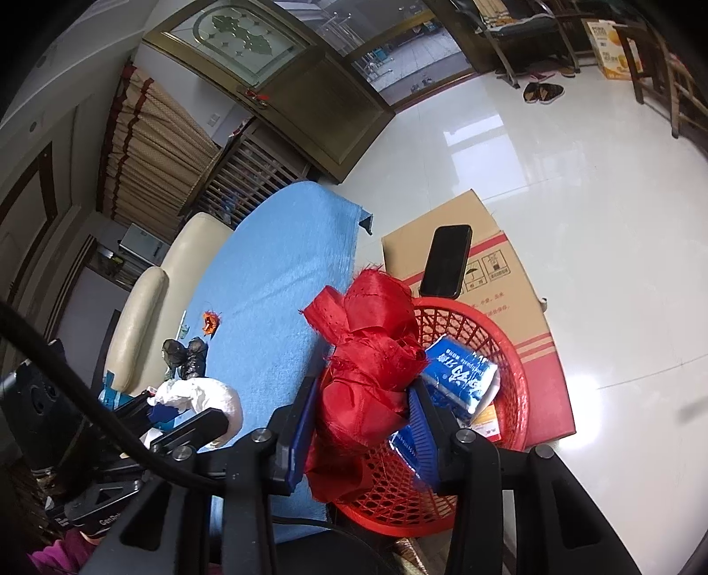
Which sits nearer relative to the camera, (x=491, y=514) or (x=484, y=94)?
(x=491, y=514)

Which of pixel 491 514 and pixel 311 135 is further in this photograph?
pixel 311 135

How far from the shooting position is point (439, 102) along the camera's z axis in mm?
1640

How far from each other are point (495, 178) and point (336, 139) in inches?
53.55

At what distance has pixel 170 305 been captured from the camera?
89.9 centimetres

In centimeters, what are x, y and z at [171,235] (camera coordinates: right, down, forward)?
(-319.8, -129.9, 372.7)

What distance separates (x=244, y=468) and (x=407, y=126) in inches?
90.12

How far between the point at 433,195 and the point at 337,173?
100.8 centimetres

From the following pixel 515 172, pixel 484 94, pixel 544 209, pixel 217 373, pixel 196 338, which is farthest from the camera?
pixel 484 94

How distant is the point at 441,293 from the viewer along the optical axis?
42.0cm

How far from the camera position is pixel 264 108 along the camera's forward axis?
1.382m

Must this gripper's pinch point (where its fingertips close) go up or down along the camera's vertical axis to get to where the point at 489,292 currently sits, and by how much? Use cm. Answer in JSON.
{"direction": "up", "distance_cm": 6.6}

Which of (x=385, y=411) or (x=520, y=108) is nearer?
(x=385, y=411)

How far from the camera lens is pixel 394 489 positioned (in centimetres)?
26.3

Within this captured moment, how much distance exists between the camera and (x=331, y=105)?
1662 millimetres

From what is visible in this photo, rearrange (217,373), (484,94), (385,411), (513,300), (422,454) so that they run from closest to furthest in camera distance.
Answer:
(422,454), (385,411), (513,300), (217,373), (484,94)

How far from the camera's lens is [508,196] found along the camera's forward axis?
2.996 feet

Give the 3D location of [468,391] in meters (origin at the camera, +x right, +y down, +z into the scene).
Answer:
(0.111, 0.080, 0.251)

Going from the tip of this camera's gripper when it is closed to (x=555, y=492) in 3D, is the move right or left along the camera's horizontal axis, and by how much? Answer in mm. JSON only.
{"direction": "right", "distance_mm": 53}

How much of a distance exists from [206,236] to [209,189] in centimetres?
158.9

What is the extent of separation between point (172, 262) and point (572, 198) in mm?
1602

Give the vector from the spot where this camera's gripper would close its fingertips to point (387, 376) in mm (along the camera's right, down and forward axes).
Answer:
(11, -10, -22)

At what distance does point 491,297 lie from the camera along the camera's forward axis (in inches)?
14.54

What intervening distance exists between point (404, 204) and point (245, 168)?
152.1 cm

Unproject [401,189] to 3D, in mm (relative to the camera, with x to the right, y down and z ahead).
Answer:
(240, -691, 1417)

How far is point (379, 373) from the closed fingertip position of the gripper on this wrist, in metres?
0.026

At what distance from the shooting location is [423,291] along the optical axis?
446mm
